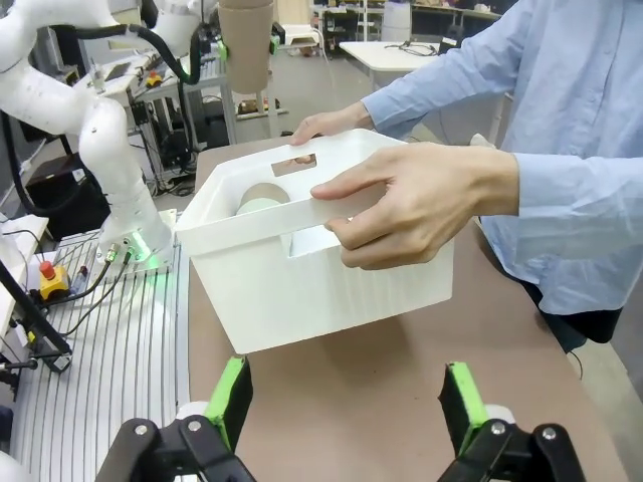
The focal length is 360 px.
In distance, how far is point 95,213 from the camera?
2017 millimetres

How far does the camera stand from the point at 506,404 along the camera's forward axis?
447 mm

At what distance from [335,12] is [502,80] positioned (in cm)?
513.0

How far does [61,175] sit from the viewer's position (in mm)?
1778

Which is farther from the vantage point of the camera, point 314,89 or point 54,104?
point 314,89

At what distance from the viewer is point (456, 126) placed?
299.3 centimetres

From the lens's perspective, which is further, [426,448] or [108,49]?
[108,49]

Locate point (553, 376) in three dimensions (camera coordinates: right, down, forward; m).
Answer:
(0.370, 0.197, 0.469)

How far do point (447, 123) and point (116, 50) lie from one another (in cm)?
320.2

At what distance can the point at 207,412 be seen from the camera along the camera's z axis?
0.098 m

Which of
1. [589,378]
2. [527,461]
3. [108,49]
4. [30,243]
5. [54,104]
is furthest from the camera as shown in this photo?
[108,49]

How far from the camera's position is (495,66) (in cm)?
52.2

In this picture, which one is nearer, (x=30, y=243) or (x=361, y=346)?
(x=361, y=346)

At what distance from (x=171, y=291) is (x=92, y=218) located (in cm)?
171.3

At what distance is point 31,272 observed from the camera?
88.6 cm

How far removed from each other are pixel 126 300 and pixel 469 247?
0.794 m

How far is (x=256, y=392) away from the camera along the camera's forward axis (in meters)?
0.489

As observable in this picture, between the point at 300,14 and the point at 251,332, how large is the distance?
2287mm

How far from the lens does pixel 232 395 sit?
11.0cm

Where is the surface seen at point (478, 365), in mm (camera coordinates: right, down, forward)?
(242, 173, 501)

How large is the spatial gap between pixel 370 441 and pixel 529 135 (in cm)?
52.7

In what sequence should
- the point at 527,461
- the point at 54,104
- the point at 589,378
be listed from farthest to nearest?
the point at 589,378 → the point at 54,104 → the point at 527,461

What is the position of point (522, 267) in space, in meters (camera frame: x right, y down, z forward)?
(0.363, 0.026, 0.580)
